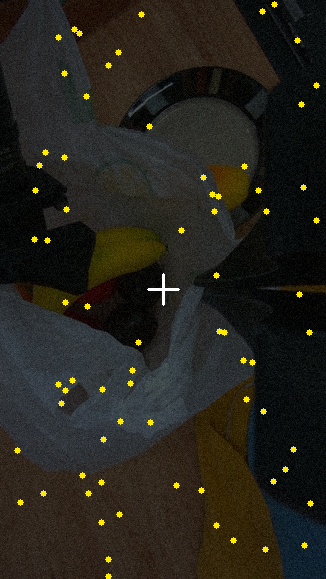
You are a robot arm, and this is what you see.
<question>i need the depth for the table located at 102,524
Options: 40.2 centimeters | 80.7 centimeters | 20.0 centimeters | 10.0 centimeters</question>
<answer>40.2 centimeters</answer>
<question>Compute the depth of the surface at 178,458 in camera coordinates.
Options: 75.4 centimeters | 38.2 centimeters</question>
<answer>38.2 centimeters</answer>
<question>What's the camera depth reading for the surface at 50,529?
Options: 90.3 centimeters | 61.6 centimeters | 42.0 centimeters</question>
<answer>42.0 centimeters</answer>
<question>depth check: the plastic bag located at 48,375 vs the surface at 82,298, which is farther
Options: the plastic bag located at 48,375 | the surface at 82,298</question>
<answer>the surface at 82,298</answer>
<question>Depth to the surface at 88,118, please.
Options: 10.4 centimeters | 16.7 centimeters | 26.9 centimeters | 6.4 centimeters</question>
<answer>26.9 centimeters</answer>
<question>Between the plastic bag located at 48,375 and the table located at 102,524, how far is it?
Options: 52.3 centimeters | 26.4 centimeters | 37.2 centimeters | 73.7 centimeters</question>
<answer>37.2 centimeters</answer>
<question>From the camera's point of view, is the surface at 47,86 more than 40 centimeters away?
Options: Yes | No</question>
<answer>No</answer>
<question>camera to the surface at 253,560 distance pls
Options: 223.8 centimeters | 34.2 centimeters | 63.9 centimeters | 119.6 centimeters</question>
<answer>34.2 centimeters</answer>
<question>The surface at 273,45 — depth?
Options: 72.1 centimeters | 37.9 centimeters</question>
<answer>37.9 centimeters</answer>
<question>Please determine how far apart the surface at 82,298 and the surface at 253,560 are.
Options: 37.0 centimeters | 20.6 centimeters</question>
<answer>37.0 centimeters</answer>
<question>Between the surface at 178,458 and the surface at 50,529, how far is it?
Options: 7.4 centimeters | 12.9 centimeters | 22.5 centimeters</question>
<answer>22.5 centimeters</answer>
